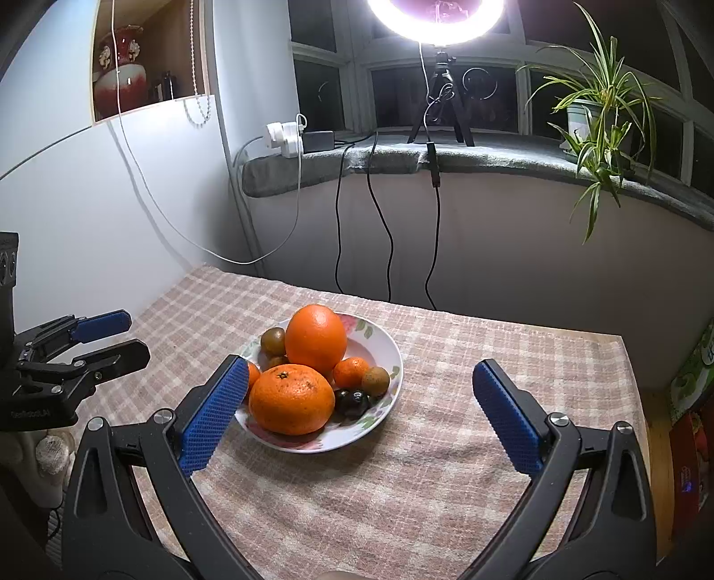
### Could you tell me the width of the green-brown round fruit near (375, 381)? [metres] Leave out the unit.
0.025

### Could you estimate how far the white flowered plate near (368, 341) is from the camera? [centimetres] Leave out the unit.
30.1

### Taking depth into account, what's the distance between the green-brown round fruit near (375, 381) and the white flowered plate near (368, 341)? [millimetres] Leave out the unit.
71

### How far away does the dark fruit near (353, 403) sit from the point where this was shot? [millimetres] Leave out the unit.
221

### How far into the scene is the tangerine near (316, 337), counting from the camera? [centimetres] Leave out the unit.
25.9

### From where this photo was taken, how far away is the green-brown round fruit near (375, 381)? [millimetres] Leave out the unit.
234

